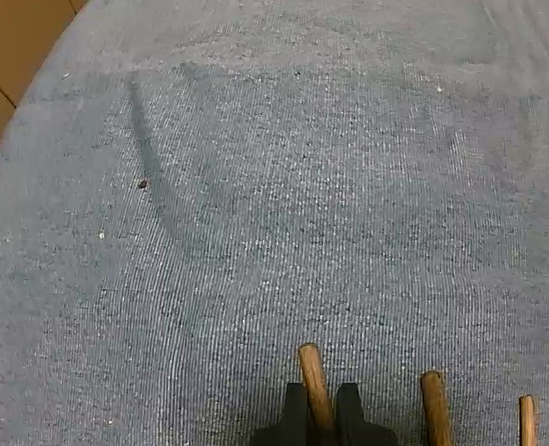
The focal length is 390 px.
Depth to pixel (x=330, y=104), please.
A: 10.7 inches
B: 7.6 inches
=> B: 7.6 inches
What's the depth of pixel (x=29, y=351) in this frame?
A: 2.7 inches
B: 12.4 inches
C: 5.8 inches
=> C: 5.8 inches
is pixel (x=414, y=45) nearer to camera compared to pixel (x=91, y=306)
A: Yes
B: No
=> B: No
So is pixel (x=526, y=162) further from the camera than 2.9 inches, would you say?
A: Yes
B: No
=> A: Yes
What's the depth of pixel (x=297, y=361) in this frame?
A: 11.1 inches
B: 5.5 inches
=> B: 5.5 inches
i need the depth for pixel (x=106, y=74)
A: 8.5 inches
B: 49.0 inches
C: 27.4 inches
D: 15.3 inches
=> A: 8.5 inches
